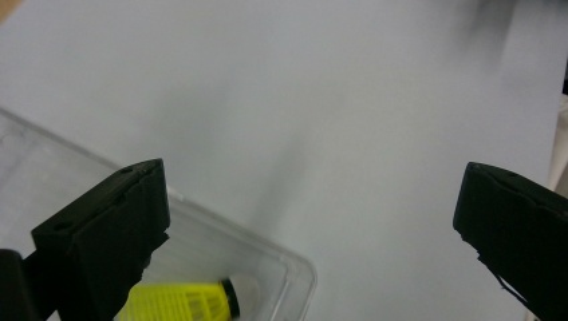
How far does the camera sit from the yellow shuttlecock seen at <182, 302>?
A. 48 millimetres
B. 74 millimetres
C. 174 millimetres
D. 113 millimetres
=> C
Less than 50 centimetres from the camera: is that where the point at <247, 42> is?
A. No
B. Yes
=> B
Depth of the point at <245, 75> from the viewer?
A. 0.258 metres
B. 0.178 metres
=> A
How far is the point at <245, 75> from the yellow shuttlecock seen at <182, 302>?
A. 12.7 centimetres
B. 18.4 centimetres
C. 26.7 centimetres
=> B
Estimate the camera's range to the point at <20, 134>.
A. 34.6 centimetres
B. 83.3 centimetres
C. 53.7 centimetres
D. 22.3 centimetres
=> D
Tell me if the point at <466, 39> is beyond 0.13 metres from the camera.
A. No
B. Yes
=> B
